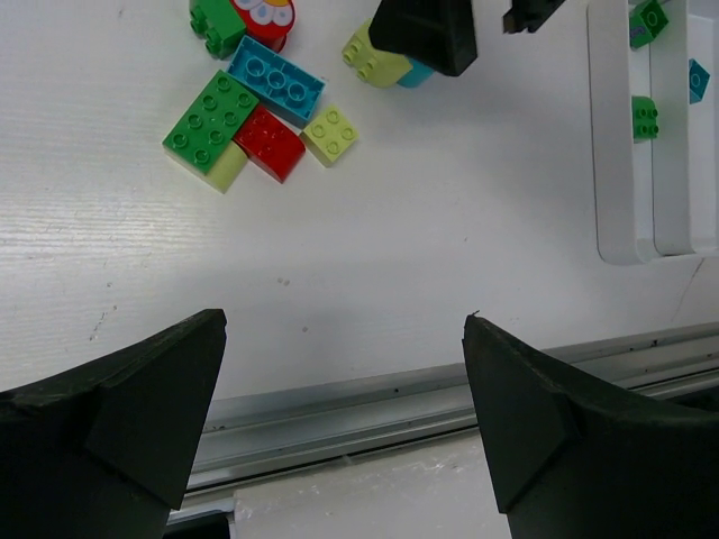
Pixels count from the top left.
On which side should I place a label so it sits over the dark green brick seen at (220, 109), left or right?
left
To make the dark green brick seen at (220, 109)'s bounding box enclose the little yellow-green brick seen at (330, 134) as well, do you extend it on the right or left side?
right
